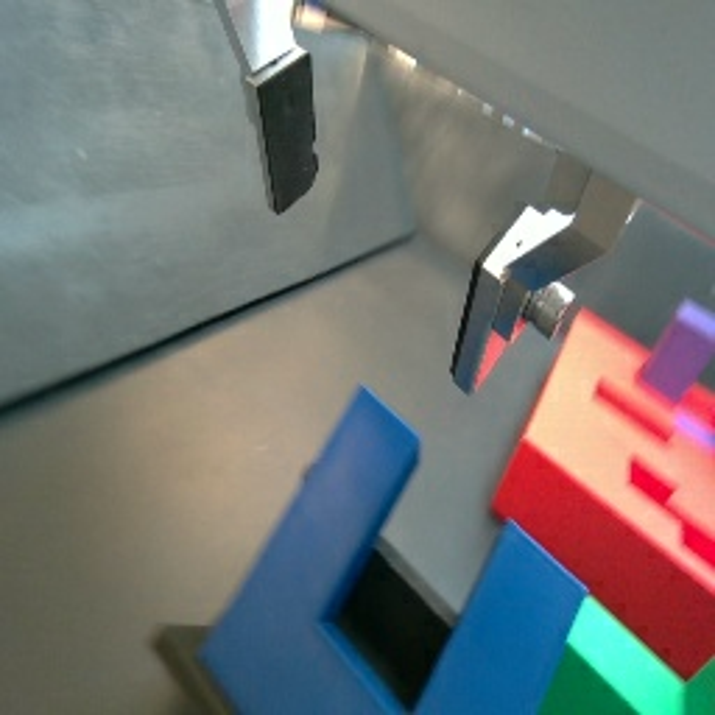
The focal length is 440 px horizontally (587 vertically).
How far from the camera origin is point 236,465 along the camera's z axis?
0.26 metres

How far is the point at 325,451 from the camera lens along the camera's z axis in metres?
0.18

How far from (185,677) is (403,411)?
22.6 cm

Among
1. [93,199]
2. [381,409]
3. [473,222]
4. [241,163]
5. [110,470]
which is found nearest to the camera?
[381,409]

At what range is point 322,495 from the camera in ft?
0.56

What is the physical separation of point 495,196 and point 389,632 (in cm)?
45.7

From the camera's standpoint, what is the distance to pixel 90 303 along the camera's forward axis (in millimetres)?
272

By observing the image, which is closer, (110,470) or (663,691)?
(663,691)

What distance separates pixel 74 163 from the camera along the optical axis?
279 millimetres

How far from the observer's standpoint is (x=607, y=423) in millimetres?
314

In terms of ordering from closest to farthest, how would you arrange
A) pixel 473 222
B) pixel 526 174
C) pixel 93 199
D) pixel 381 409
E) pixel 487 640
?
pixel 487 640 < pixel 381 409 < pixel 93 199 < pixel 526 174 < pixel 473 222

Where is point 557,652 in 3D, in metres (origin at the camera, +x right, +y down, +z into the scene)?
(0.069, 0.074, 0.143)

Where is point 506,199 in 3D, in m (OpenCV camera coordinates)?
(0.196, -0.147, 0.540)

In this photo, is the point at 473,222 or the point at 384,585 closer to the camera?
the point at 384,585

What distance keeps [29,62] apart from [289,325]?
0.22 metres

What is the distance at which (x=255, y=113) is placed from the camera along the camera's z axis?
0.461 feet

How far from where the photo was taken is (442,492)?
0.30 metres

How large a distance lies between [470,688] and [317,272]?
1.097 feet

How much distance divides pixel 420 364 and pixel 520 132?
28.4 centimetres

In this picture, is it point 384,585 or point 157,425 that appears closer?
point 384,585

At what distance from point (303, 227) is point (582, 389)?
0.889 feet

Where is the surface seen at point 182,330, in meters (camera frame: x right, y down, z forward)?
(-0.122, -0.014, 0.318)

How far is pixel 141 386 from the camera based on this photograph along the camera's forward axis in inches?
10.97
